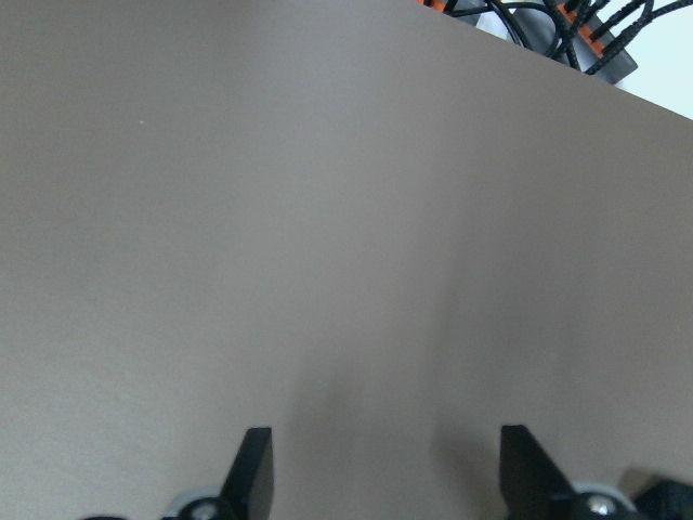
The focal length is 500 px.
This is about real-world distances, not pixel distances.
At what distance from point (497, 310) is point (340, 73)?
16.1 centimetres

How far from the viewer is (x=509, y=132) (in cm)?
30.5

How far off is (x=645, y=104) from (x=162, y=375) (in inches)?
13.09

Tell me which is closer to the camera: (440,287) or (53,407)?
(53,407)

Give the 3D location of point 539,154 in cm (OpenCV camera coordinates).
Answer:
(11.7, -6.6, 30.5)

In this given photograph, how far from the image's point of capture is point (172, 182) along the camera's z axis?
25.7 cm

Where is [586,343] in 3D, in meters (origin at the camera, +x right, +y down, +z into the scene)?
(0.133, 0.045, 0.279)

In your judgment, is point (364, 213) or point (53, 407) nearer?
point (53, 407)

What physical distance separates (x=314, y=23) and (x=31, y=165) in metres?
0.171

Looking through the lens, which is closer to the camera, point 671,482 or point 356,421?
point 356,421

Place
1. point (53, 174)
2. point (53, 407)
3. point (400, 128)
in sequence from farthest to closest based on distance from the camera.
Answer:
point (400, 128) > point (53, 174) > point (53, 407)

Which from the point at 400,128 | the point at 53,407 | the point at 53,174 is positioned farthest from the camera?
the point at 400,128

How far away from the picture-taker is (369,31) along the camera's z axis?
0.300 m

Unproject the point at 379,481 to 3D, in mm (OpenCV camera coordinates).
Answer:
(15, 103, 237)

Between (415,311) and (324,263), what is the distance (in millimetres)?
54

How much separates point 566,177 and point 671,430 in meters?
0.154

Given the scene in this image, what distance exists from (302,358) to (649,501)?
193mm

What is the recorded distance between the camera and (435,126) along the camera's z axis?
0.971ft

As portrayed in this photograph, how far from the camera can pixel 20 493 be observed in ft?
0.676

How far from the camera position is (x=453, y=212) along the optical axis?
285 mm

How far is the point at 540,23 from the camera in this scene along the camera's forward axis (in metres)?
0.380

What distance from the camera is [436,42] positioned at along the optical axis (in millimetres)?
308

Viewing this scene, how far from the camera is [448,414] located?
0.253 m
